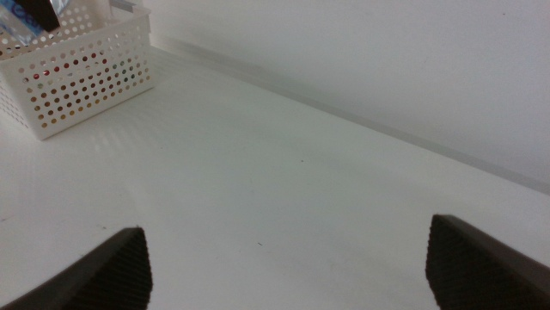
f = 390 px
**Question:** Which has more distance from the camera: pixel [133, 55] or pixel [210, 253]?
A) pixel [133, 55] B) pixel [210, 253]
**Answer:** A

**Question:** Measure pixel [507, 58] to pixel [192, 262], straight line.
A) 49.1 centimeters B) 92.4 centimeters
**Answer:** A

**Question:** In this picture, how far from the camera is pixel [64, 118]?
A) 137.9 centimeters B) 64.0 centimeters
**Answer:** B

**Question:** Checking: how far is pixel [192, 262] from my camera right now?
A) 98.0 centimeters B) 20.5 centimeters C) 44.8 centimeters
**Answer:** C

**Question:** What's the camera depth reading for pixel [284, 132]?
A) 254.3 centimeters B) 128.5 centimeters C) 64.9 centimeters D) 32.8 centimeters
**Answer:** C

**Question:** Pixel [64, 118] is how far from pixel [133, 55]?
A) 16.4 centimeters B) 29.7 centimeters
**Answer:** A

